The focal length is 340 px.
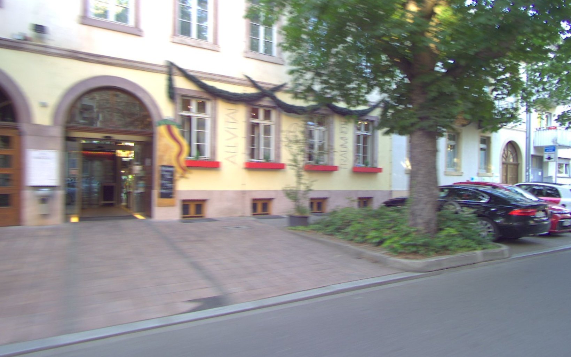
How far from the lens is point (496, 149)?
1983cm

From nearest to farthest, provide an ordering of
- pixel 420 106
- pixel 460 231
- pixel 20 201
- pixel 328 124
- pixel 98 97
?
pixel 420 106, pixel 460 231, pixel 20 201, pixel 98 97, pixel 328 124

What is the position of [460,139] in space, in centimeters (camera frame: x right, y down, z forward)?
(900, -192, 1794)

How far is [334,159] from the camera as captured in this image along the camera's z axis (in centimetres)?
1348

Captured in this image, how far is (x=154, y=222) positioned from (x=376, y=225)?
6.14m

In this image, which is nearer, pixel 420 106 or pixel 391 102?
pixel 420 106

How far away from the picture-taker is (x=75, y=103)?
10641mm

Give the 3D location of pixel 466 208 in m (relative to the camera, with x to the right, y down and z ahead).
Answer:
(3.91, 0.63, 7.52)

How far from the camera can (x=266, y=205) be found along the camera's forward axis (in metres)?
12.0

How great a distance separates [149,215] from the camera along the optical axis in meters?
10.4

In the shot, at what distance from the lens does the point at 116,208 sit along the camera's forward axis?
498 inches

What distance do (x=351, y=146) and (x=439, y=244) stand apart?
300 inches

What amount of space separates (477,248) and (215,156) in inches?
295

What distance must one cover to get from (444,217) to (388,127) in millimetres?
2207

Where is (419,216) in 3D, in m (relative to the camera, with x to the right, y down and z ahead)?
(2.64, 0.72, 6.83)

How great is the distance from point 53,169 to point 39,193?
693mm

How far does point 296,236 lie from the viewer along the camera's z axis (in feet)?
27.0

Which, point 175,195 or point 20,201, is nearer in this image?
point 20,201

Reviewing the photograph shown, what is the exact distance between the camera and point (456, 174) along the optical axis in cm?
1781

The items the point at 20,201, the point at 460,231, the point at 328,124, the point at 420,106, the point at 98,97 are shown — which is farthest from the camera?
the point at 328,124

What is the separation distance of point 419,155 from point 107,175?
567 inches

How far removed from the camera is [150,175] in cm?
1013

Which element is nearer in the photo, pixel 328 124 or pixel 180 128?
pixel 180 128
